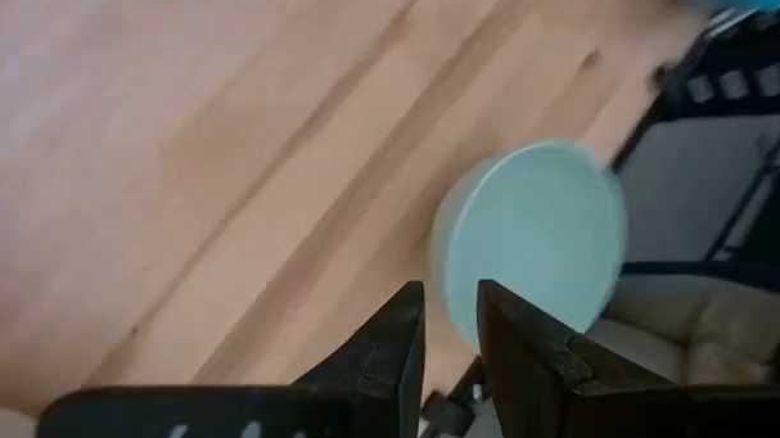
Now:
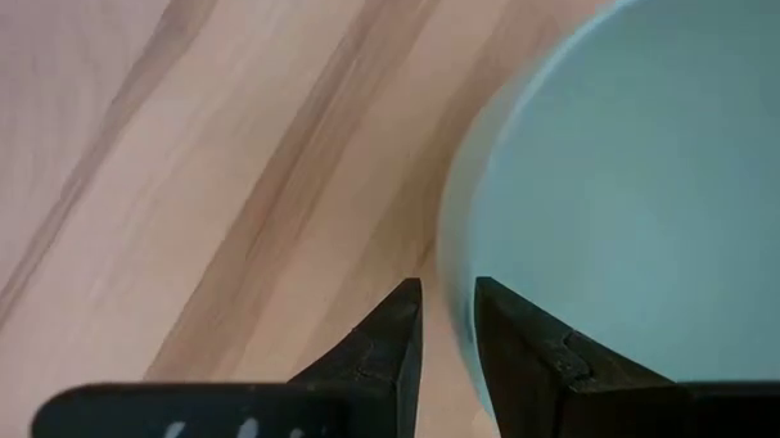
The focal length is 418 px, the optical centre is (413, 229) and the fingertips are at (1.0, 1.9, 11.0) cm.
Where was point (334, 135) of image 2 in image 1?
[375, 184]
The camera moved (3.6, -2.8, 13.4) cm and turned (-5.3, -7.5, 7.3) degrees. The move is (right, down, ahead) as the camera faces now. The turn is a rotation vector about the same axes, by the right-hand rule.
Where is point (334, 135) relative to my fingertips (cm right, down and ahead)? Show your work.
Same point in image 1: (375, 184)
Lens distortion: small
Corrected for the turn = (375, 184) rotated by (5.3, 7.5, -7.3) degrees = (422, 146)
Shift in x = 422 - 334 = 88 px
Pixels from centre = 422 - 413 = 9 px
Depth = (focal length * move right - pixels from centre * move ahead) / shift = (418 * 3.6 - 9 * 13.4) / 88 = (1504.8 - 120.6) / 88 = 1384.2 / 88 = 15.7 cm
Right of the camera = (x - centre x) * depth / focal length = (334 - 413) * 15.7 / 418 = -3.0 cm
Down from the camera = (y - centre y) * depth / focal length = (135 - 229) * 15.7 / 418 = -3.5 cm
Offset = (right, down, depth) - fingertips = (-3.0, -3.5, 15.7) - (1.0, 1.9, 11.0) = (-4.0, -5.4, 4.7) cm
Would the fingertips close on that exact spot? no
